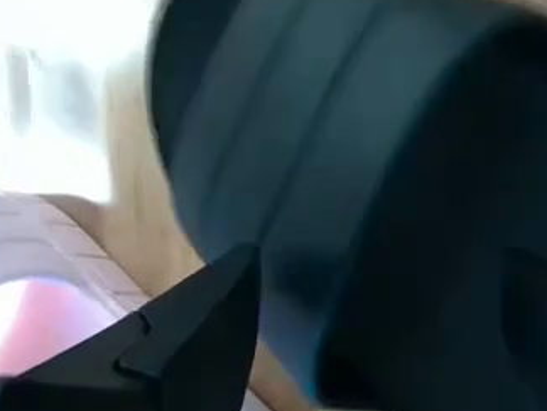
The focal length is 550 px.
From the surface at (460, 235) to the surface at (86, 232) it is 6.8 inches.
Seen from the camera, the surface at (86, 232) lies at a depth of 9.5 inches.
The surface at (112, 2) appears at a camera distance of 9.5 inches.
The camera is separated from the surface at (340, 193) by 4.3 inches.
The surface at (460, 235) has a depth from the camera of 4.5 inches.
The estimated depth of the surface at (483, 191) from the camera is 4.5 inches.
